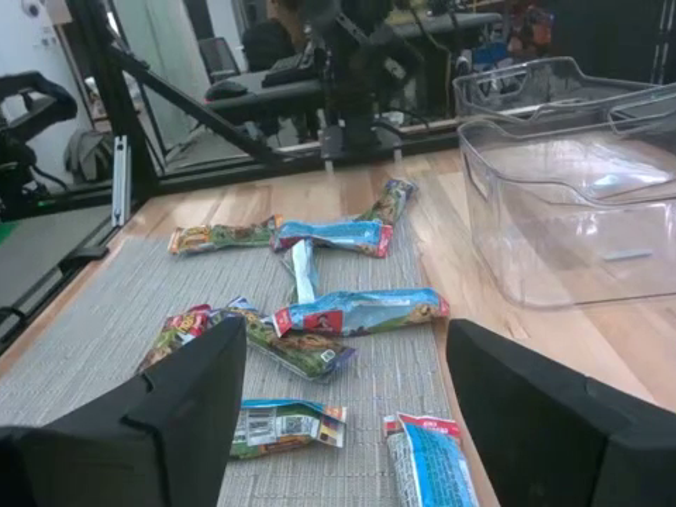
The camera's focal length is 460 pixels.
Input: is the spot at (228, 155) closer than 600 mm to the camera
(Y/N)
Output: N.
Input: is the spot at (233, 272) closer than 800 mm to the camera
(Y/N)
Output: Y.
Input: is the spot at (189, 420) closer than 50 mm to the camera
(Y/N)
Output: N.
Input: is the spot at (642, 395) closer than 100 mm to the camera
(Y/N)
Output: N.
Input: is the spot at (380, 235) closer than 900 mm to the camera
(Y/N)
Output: Y.
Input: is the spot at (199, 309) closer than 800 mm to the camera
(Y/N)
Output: Y.
